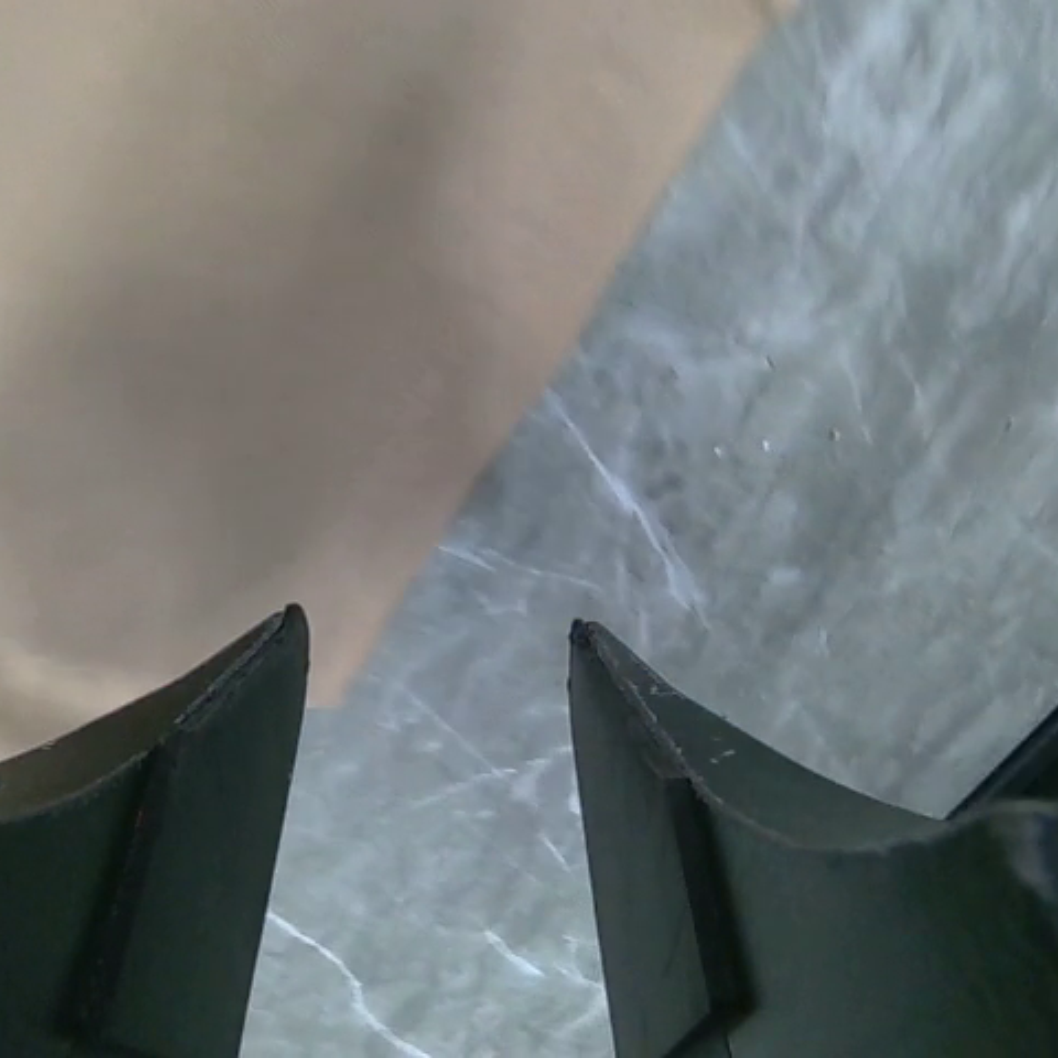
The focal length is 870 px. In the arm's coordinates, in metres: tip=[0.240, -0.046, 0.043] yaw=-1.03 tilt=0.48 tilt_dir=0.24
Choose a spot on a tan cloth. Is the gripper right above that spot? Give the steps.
Tan cloth: pixel (168, 303)
Spot straight below the gripper: (417, 547)
Error right in the image ≈ -0.044 m
Error up in the image ≈ 0.052 m
Image right, in the arm's axes = (cos(yaw), sin(yaw)) = (cos(-1.03), sin(-1.03)) = (0.515, -0.857)
Image up, in the arm's axes = (-sin(yaw), cos(yaw)) = (0.857, 0.515)
Move = error right * image right + error up * image up = -0.044 * (0.515, -0.857) + 0.052 * (0.857, 0.515) = (0.022, 0.064) m
Goal = tip + move = (0.240, -0.046) + (0.022, 0.064) = (0.262, 0.018) m
Distance to move = sqrt(0.022^2 + 0.064^2) = 0.068 m
Lined up (within 0.02 m)? 0.068 >= 0.02, so no
